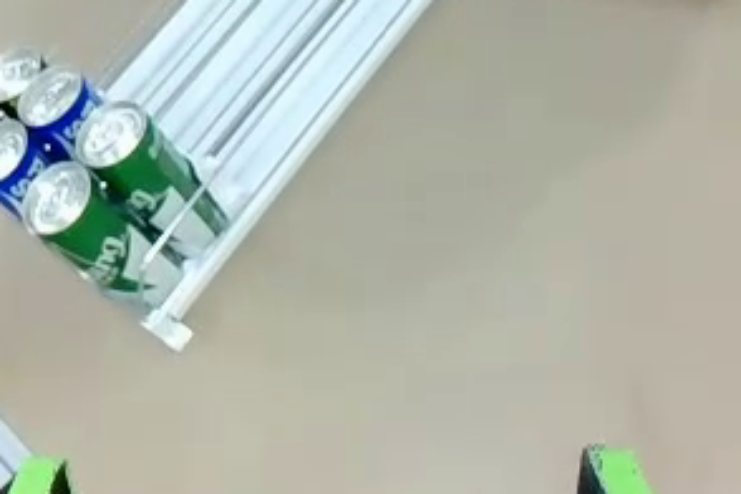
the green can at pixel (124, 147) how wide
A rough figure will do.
5 centimetres
